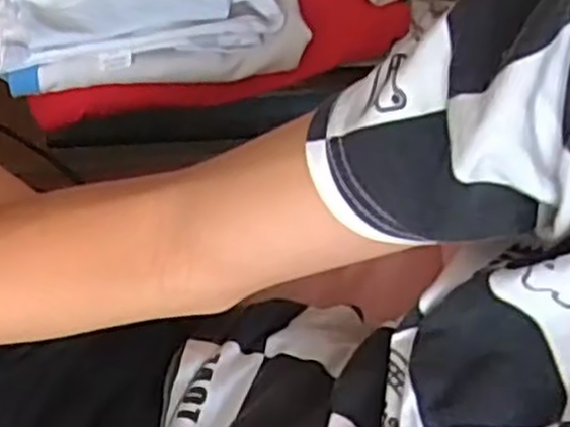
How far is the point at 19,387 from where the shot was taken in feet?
1.321

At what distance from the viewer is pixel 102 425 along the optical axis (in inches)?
14.65

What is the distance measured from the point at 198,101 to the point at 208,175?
28.1cm

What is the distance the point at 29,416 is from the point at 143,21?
0.308 meters

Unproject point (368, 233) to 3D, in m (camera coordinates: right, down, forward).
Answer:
(0.031, 0.008, 0.327)

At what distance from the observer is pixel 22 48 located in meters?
0.555

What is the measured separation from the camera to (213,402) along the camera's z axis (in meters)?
0.382

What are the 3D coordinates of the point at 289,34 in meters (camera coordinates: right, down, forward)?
(0.001, -0.138, 0.613)

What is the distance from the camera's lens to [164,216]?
0.367 meters

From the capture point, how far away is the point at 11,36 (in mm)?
562

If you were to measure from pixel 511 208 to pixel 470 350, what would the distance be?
0.215 ft

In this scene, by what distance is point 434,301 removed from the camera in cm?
34.7

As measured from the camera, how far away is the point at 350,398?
355 millimetres

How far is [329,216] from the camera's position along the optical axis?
328 millimetres

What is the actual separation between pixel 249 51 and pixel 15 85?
18.2 cm

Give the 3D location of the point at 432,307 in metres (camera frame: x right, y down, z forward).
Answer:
(0.059, 0.039, 0.347)
